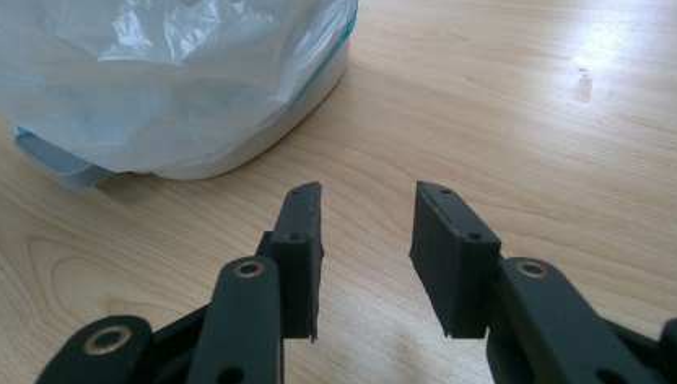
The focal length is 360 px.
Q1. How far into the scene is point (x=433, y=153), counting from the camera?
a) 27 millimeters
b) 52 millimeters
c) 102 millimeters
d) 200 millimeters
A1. d

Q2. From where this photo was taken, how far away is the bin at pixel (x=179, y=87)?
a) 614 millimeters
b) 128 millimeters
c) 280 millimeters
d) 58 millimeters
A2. b

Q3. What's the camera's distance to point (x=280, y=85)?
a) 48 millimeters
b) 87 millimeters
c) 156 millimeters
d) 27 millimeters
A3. c

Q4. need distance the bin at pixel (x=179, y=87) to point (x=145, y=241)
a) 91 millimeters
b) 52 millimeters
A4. a

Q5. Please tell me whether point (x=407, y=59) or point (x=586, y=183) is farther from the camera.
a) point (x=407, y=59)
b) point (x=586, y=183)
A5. a

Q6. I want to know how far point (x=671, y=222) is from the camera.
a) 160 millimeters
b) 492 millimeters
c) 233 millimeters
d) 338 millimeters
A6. a

